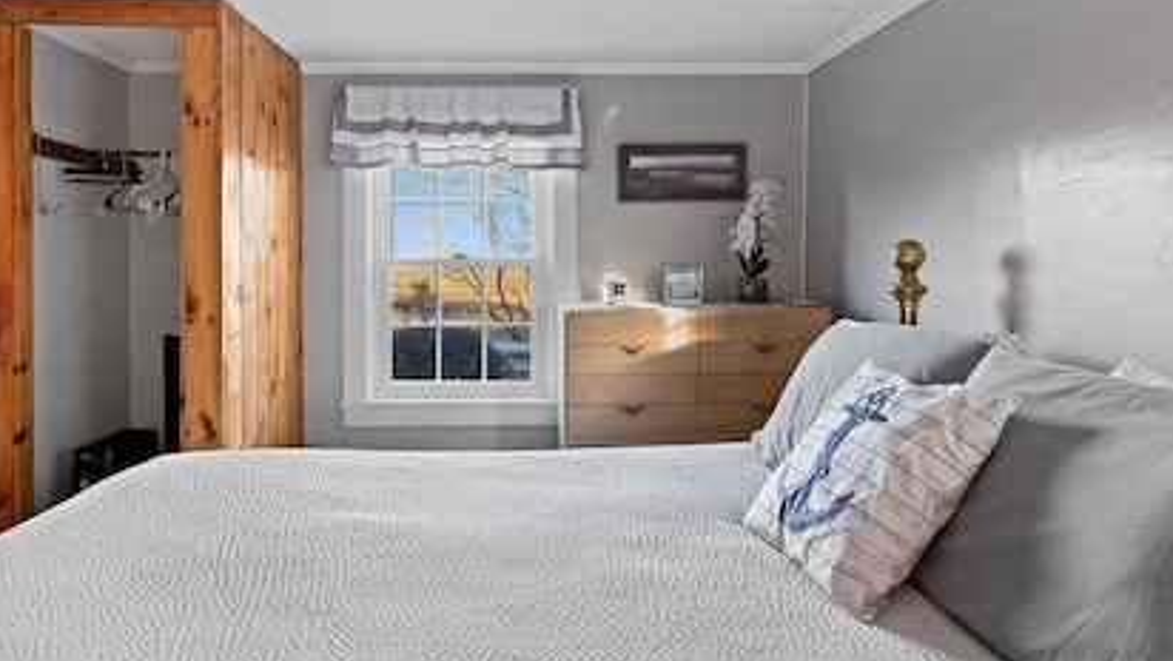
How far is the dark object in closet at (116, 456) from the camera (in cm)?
376.8
